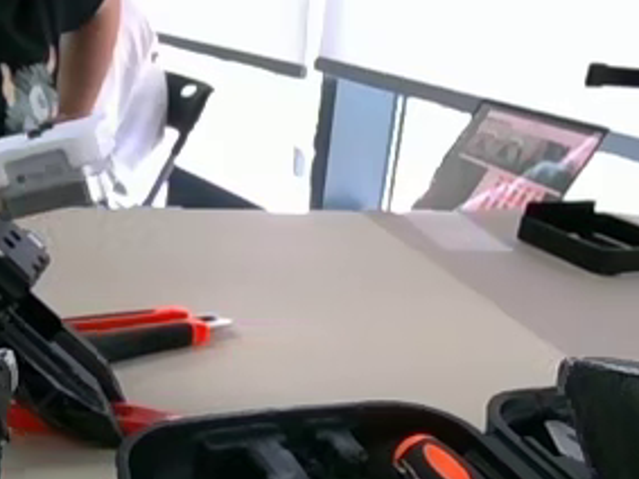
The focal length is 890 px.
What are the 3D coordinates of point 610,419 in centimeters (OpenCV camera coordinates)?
(3.1, 1.9, 9.6)

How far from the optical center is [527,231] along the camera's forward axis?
29.67 inches

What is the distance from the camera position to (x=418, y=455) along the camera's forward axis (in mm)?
329

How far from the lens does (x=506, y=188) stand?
1172mm

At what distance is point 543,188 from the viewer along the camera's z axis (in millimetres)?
1108

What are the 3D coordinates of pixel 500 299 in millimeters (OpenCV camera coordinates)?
(120, 41, 609)

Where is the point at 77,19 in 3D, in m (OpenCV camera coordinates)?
(-0.293, -0.266, 1.093)

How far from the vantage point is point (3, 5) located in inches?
37.02

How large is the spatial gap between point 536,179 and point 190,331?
74.3cm

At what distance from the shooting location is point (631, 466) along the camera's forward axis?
9.0 cm

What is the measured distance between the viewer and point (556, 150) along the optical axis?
1101mm

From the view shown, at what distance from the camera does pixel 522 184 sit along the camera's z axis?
3.761ft

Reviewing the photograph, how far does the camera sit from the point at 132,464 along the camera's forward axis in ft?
0.99

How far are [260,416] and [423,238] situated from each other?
42.1cm

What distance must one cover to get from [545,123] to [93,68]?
1.834ft
